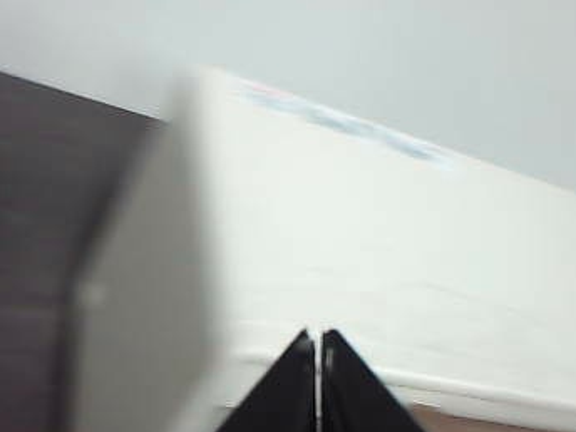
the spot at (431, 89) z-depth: 30.1 in
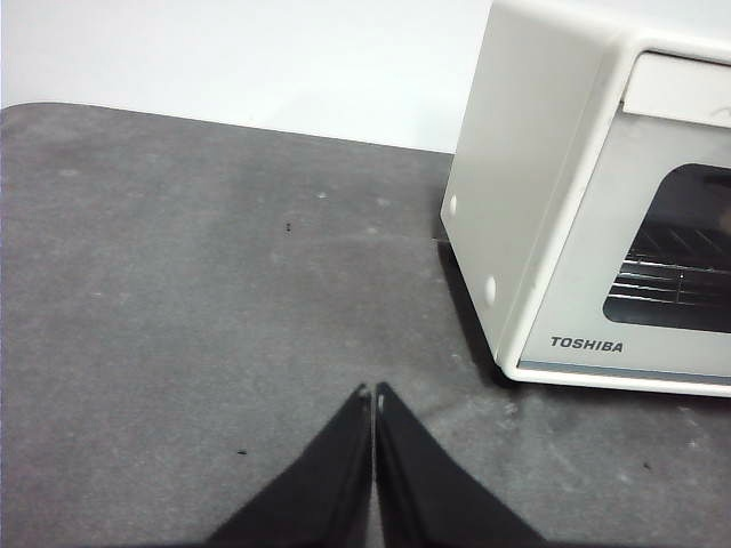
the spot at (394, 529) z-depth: 3.4 in
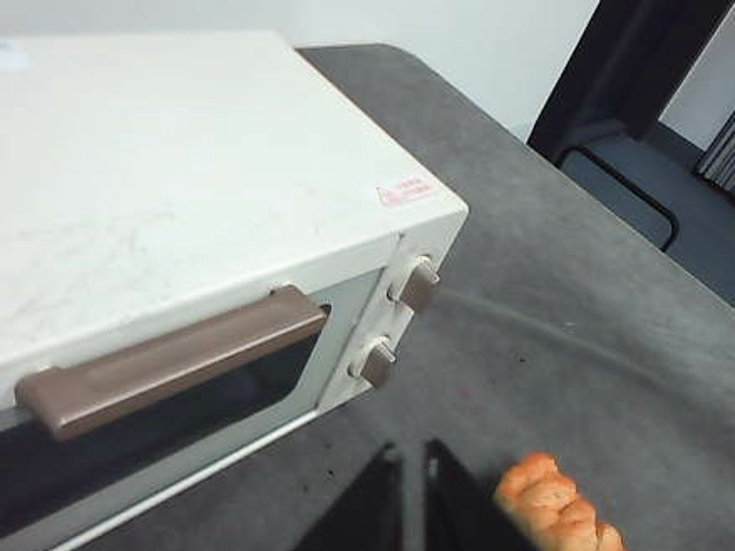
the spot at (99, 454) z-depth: 14.8 in
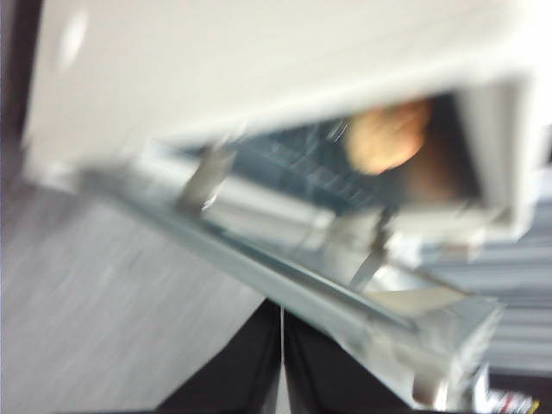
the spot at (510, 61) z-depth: 3.2 in
